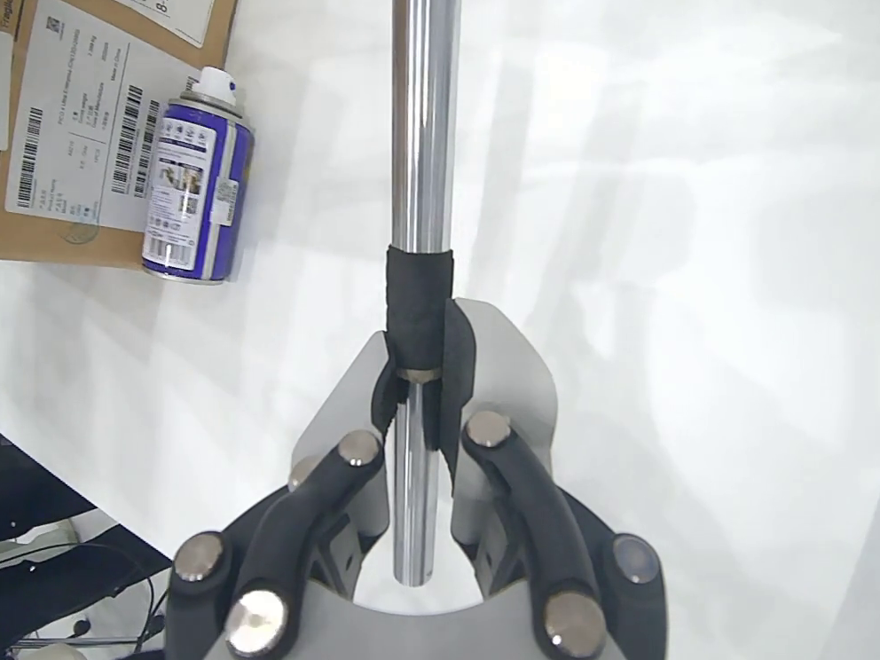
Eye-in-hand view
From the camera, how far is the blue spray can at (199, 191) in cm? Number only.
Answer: 23.5
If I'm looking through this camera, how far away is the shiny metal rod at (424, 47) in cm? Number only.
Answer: 8.8
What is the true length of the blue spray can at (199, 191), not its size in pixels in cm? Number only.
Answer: 12.5
